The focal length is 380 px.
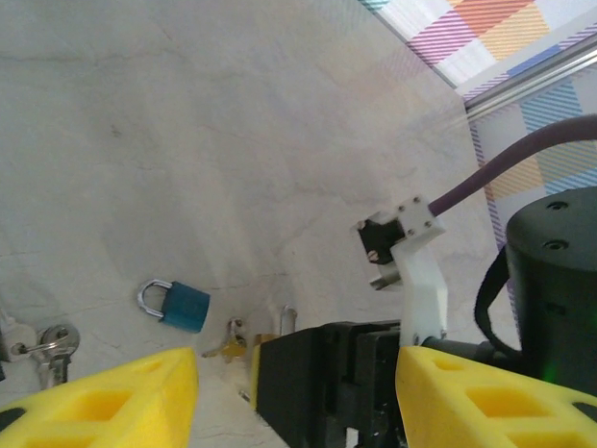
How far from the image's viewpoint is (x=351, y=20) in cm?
50.5

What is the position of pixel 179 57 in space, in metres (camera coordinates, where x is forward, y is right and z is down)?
(0.282, -0.090, -0.126)

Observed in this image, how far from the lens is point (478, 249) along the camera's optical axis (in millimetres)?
575

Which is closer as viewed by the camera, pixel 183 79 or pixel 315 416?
pixel 315 416

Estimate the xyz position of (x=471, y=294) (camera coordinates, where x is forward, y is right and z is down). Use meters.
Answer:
(0.512, 0.235, 0.096)

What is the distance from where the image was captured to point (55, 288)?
7.26 inches

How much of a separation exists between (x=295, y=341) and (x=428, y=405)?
13.2 centimetres

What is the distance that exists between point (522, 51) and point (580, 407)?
79.3 centimetres

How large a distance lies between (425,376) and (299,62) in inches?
14.70

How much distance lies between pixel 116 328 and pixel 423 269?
6.53 inches

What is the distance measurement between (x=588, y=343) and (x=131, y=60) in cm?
28.6

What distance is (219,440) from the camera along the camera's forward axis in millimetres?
219

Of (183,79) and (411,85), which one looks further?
(411,85)

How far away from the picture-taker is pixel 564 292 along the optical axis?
11.5cm

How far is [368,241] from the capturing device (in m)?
0.202

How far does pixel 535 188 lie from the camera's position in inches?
27.33

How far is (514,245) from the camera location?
12.9 centimetres

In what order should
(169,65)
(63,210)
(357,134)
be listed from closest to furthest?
(63,210) < (169,65) < (357,134)

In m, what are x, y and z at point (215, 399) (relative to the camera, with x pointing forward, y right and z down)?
(0.224, -0.050, 0.105)

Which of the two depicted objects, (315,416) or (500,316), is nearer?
(315,416)

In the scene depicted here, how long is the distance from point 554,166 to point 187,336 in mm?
717

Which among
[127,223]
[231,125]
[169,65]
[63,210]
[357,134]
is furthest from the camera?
[357,134]

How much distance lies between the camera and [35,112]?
201mm
